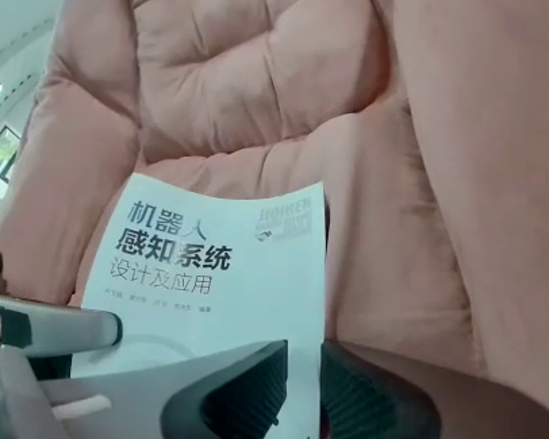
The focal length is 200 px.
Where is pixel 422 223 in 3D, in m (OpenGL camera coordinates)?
(0.072, -0.001, -0.085)

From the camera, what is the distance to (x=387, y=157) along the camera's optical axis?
0.374 feet

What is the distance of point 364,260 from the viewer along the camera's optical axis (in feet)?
0.321

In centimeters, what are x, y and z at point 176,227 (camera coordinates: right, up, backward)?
(-8.1, -0.6, -16.4)

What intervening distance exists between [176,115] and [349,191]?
247 mm

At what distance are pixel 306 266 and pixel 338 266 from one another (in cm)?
3.0

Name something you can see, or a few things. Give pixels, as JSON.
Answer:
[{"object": "cover", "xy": [217, 260]}]

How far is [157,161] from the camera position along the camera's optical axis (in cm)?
28.3

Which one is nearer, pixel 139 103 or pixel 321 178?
pixel 321 178

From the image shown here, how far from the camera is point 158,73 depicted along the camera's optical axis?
24.5 cm

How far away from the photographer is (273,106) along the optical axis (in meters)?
0.215

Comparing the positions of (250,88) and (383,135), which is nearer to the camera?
(383,135)

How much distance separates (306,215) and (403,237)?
0.068 meters

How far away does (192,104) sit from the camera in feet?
0.797

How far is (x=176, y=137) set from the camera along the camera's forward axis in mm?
260

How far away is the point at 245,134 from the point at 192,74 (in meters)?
0.114

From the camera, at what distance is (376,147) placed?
122 mm

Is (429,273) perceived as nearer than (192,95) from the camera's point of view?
Yes
